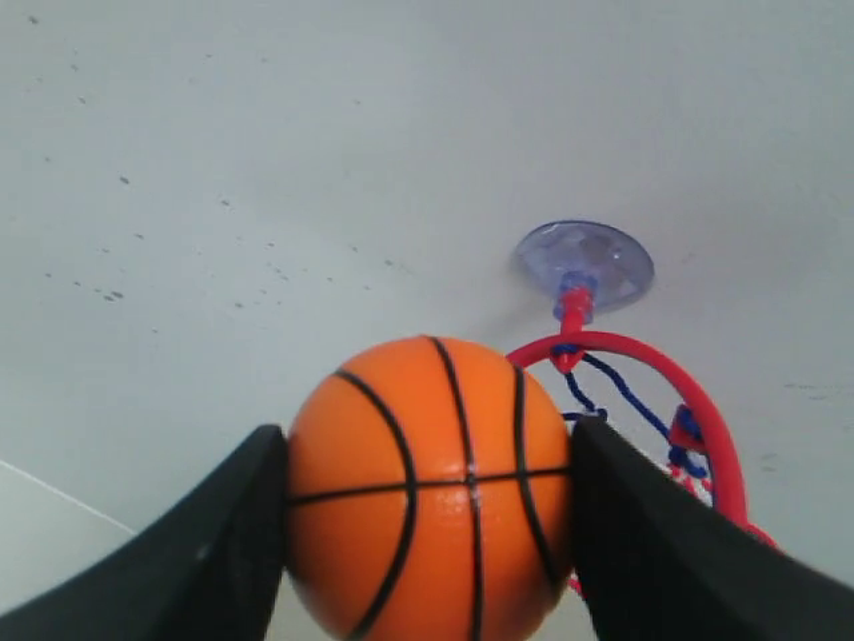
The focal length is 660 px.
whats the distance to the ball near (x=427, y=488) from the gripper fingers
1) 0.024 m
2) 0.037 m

1) 0.024 m

